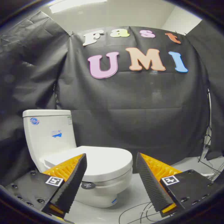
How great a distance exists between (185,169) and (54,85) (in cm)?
161.5

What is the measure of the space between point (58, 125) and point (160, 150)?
86.0 centimetres

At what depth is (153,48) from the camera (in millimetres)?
770

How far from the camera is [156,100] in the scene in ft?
2.56

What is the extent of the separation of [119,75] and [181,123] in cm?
73.2

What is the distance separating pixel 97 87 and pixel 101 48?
1.611ft

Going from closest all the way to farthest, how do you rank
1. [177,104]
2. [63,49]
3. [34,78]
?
1. [34,78]
2. [177,104]
3. [63,49]

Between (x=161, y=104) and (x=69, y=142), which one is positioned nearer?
(x=69, y=142)

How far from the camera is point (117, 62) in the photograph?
81.8 centimetres

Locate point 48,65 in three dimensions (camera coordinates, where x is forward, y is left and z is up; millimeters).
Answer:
(700, 572, 486)

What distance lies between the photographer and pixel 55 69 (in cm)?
78.3

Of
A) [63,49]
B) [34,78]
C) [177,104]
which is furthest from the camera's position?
[63,49]

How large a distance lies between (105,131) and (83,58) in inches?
33.03

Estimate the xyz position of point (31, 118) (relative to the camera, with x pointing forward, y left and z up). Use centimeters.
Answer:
(41.8, 42.5, -3.3)

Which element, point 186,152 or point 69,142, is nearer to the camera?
point 69,142

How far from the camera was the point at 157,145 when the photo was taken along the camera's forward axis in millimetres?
787

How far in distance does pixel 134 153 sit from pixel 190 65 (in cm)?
116.1

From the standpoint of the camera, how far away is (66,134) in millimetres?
632

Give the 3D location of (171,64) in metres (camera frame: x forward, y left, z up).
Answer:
(0.757, -0.566, 0.528)

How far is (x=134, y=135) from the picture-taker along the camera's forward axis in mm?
814

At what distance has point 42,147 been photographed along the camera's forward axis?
443 millimetres

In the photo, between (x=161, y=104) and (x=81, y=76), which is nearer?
(x=161, y=104)

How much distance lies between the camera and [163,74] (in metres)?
0.77
